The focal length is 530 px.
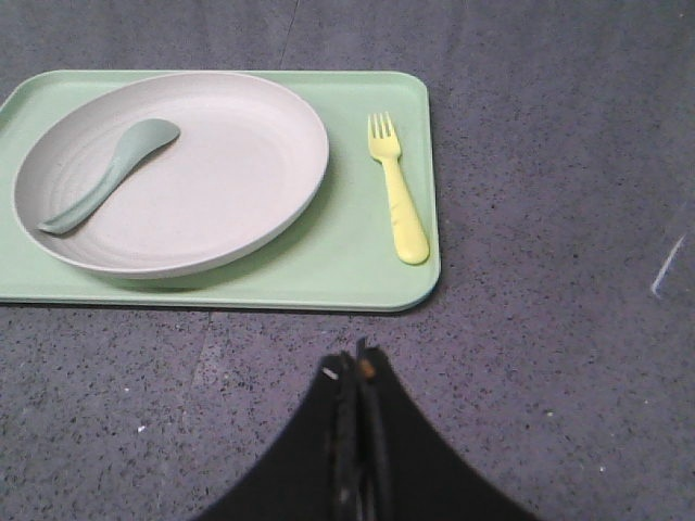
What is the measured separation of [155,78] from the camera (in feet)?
1.499

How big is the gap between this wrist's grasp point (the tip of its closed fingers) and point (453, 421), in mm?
186

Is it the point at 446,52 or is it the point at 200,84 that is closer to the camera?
the point at 200,84

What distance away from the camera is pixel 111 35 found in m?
0.585

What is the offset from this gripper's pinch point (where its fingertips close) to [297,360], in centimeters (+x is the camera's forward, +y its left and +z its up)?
(19.4, 3.0, -3.4)

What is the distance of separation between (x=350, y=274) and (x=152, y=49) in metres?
0.370

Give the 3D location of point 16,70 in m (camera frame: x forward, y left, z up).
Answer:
(0.543, 0.330, 0.179)

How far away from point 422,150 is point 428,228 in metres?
0.088

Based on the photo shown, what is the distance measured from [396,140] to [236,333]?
0.684 feet

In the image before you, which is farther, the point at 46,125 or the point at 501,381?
the point at 46,125

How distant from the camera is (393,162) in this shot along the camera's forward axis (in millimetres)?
415

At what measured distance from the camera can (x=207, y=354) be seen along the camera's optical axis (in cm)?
31.6

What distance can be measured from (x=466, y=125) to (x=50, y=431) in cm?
37.1

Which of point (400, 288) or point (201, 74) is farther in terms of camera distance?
point (201, 74)

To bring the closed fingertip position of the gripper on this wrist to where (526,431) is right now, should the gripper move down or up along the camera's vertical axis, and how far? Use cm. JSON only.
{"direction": "down", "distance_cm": 6.3}

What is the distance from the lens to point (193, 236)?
376 millimetres

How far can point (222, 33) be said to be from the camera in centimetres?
58.2

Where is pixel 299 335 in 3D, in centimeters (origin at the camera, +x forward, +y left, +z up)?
(32.2, 2.7, -5.3)

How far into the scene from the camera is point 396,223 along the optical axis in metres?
0.370

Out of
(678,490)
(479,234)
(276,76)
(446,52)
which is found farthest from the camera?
(446,52)

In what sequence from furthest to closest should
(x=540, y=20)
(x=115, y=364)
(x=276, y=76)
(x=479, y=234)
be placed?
(x=540, y=20) → (x=276, y=76) → (x=479, y=234) → (x=115, y=364)

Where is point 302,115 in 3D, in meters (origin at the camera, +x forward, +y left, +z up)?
(0.435, 0.034, 0.108)

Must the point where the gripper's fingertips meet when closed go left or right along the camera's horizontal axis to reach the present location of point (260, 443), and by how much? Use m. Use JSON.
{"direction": "left", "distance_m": 0.047}

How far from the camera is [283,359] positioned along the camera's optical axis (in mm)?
311

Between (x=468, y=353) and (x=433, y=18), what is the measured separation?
1.364 feet

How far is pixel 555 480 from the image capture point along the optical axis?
263 mm

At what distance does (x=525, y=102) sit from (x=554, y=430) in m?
0.302
